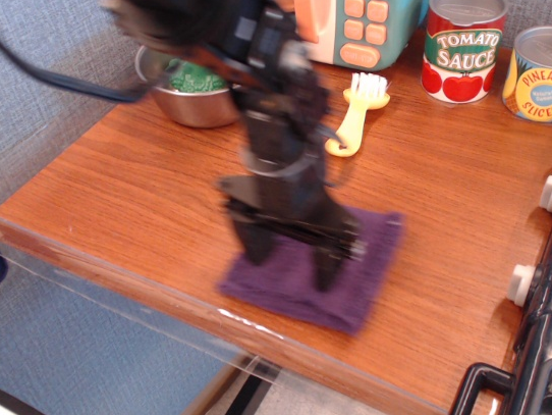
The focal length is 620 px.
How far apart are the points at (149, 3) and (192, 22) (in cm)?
1.7
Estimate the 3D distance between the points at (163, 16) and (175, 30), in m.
0.007
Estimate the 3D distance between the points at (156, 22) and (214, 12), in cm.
2.2
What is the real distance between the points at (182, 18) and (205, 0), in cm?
1.1
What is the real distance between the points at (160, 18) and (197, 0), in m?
0.02
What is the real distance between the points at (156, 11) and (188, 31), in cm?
1.4
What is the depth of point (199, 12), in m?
0.22
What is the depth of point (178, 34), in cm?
23.3
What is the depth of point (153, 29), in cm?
23.4
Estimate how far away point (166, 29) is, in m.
0.23
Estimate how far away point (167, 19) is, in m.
0.23
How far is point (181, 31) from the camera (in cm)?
23.1
